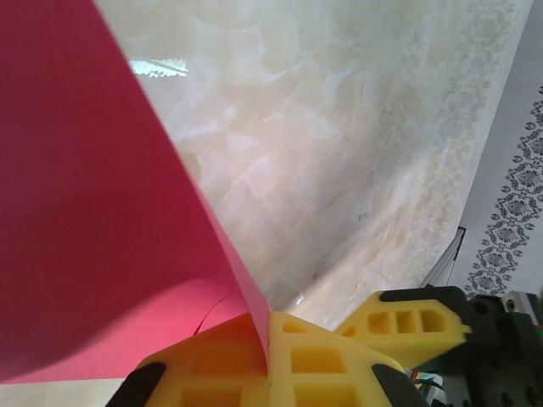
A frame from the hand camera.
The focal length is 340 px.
viewer distance to the point at (361, 218) ... 22.5 centimeters
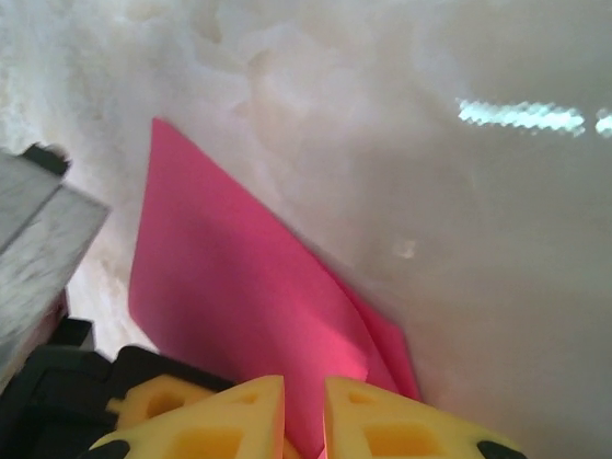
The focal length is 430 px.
viewer distance to the point at (97, 215) ... 7.4 centimeters
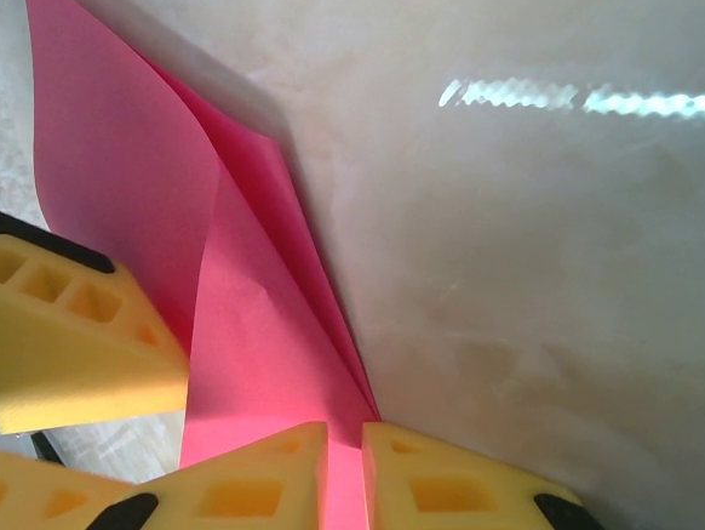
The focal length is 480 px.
viewer distance to the point at (401, 505) ... 6.1 centimeters
